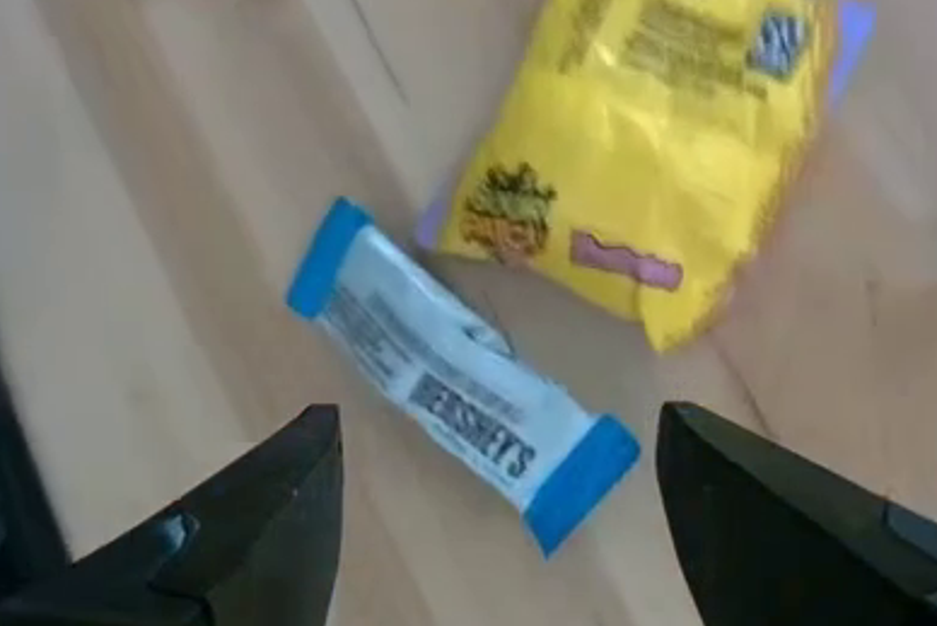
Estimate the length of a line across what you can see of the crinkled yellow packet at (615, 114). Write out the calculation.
Real span ≈ 5.8 cm
Edges: (517, 68), (781, 193)
Apparent span = sqrt((781 - 517)^2 + (193 - 68)^2) = 292 px
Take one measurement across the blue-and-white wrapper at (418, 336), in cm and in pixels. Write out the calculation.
Real span ≈ 9.1 cm
Edges: (314, 239), (598, 502)
Apparent span = sqrt((598 - 314)^2 + (502 - 239)^2) = 387 px
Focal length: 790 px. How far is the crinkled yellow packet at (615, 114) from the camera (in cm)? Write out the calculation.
Depth = focal length * real span / apparent span = 790 * 5.8 / 292 = 15.7 cm
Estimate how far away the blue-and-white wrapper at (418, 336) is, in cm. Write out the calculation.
Depth = focal length * real span / apparent span = 790 * 9.1 / 387 = 18.6 cm
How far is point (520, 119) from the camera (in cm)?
16.1
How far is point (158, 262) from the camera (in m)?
0.223
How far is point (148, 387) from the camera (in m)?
0.221
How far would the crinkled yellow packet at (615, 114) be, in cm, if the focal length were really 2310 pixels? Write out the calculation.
Depth = focal length * real span / apparent span = 2310 * 5.8 / 292 = 45.9 cm
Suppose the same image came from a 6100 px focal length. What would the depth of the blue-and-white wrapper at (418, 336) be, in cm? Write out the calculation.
Depth = focal length * real span / apparent span = 6100 * 9.1 / 387 = 143.4 cm
